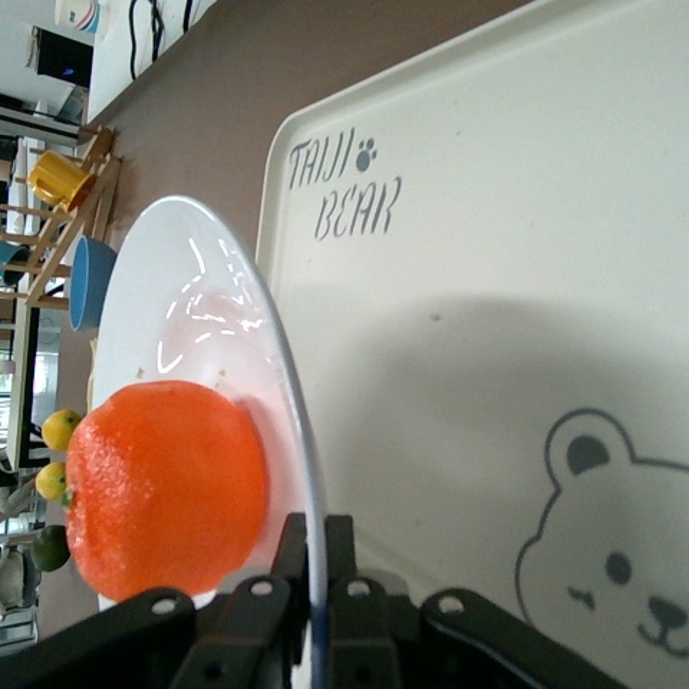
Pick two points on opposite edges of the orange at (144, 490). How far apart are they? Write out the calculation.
Real span ≈ 6.8 cm
Edge pixels: (72, 492), (268, 488)
Span in the image = √((268 - 72)² + (492 - 488)²) = 196 px
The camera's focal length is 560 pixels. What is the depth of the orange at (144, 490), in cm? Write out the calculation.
Distance from the camera = focal length × real span / span in the image = 560 × 6.8 / 196 = 19.4 cm
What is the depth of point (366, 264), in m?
0.305
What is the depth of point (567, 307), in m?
0.203
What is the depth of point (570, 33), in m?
0.210
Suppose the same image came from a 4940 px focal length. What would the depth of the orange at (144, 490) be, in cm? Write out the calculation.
Distance from the camera = focal length × real span / span in the image = 4940 × 6.8 / 196 = 171.4 cm
